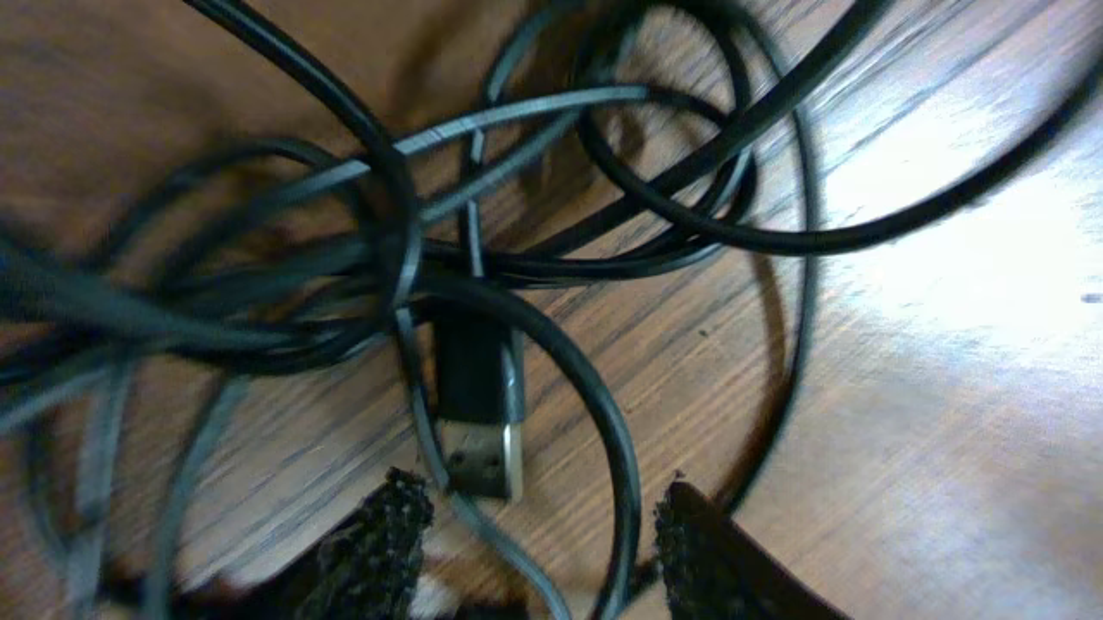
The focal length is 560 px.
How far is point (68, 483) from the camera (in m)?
0.103
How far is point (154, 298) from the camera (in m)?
0.087
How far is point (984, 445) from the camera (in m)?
0.142
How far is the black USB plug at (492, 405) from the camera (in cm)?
11.1
